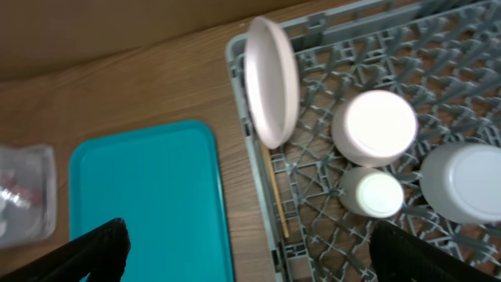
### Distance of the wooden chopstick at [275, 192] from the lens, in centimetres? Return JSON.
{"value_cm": 41.9}

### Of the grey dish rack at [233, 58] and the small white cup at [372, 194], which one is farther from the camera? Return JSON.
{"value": "grey dish rack"}

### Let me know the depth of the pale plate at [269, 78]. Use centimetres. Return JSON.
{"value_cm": 37.7}

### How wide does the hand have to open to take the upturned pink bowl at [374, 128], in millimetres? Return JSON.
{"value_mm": 115}

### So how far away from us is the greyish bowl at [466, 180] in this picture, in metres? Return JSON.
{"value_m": 0.326}

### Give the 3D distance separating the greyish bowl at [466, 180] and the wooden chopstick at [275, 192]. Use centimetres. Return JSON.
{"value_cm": 25.7}

